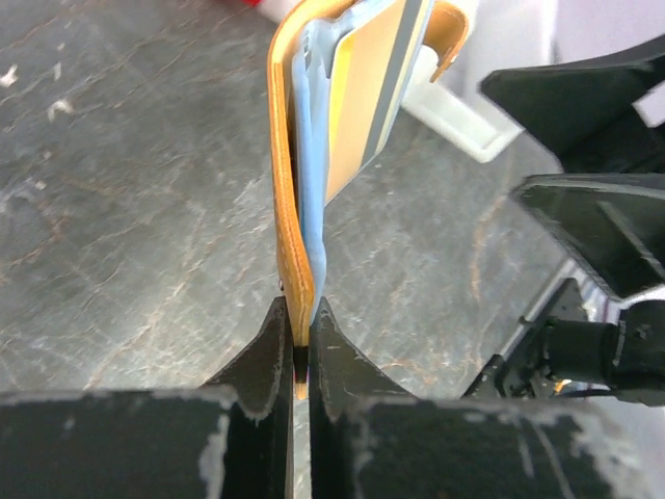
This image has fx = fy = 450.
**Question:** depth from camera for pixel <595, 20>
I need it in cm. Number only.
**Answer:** 57.7

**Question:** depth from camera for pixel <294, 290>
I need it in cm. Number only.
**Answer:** 10.4

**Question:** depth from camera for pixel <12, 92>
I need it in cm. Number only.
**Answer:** 20.2

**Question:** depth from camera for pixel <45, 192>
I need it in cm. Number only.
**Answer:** 20.8

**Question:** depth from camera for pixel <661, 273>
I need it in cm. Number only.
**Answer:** 20.6

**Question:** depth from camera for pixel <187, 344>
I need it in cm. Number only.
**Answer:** 24.8

